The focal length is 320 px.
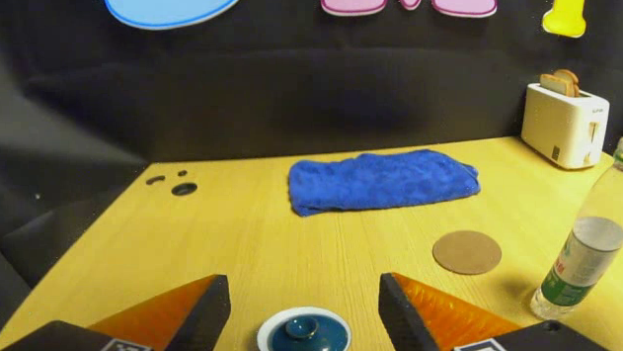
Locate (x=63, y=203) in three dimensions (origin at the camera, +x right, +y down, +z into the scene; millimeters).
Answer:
(-604, 104, 595)

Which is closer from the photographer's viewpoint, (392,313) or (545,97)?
(392,313)

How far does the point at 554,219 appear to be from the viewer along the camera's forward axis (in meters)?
0.40

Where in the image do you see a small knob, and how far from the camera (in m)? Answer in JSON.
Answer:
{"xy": [303, 331], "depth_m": 0.241}

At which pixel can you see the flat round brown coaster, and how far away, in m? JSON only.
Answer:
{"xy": [467, 252], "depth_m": 0.379}

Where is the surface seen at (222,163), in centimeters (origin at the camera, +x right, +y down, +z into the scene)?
(-20.0, -2.7, 68.6)

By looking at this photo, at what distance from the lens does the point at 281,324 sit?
26.0 cm

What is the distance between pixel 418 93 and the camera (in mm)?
600

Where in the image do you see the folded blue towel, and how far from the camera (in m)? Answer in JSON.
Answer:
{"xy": [383, 181], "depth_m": 0.546}

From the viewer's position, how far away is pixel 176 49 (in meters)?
0.49

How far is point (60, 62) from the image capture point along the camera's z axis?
0.46 metres

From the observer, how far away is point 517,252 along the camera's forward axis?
35.8 centimetres

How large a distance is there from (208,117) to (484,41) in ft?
1.99

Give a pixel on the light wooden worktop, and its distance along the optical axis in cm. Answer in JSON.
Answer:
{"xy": [258, 238], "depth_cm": 45.7}

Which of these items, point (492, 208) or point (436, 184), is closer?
point (492, 208)

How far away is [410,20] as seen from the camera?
49.6 centimetres

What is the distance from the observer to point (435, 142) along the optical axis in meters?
0.69

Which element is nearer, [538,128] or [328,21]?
[328,21]

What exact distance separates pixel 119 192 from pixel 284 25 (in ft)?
1.95

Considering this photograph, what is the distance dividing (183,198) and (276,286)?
30.2 cm

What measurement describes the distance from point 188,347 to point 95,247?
457mm
